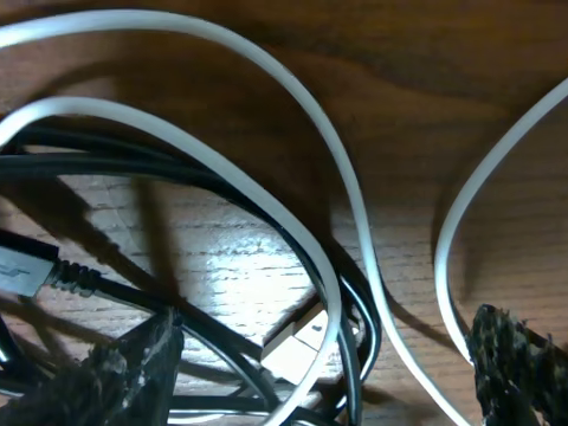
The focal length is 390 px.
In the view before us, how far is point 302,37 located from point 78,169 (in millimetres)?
53

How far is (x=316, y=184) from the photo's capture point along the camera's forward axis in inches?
3.48

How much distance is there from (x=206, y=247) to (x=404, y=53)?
0.205 feet

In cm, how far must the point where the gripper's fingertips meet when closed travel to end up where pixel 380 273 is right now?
2.5

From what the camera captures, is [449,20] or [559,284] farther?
[559,284]

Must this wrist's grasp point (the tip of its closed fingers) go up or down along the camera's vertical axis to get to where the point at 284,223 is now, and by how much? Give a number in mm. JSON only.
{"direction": "up", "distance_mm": 32}

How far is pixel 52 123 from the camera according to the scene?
84 mm

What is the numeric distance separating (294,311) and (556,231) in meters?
0.071

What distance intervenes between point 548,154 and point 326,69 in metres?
0.057

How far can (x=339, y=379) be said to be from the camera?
11.1cm

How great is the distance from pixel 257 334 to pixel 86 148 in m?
0.061

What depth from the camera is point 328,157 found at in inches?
3.39

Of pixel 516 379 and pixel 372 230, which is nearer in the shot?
pixel 516 379

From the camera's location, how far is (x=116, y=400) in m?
0.072

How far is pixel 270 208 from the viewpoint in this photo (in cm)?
8.5

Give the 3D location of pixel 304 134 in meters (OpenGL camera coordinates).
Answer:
(0.005, 0.017, -0.084)

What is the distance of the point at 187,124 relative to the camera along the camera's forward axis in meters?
0.083

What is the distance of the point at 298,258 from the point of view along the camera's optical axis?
96 millimetres

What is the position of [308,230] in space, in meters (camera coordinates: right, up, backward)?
(0.006, -0.004, -0.093)

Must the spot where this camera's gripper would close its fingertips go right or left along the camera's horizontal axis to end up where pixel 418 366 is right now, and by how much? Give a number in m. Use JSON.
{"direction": "right", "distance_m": 0.030}

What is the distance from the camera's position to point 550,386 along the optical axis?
0.061 metres

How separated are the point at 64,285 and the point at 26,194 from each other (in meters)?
0.022

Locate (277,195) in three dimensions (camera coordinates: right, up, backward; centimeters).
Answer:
(-0.1, 0.4, -8.9)

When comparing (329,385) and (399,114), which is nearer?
(399,114)

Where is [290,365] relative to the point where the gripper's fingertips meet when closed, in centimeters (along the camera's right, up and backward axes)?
(-0.6, -0.7, -1.1)
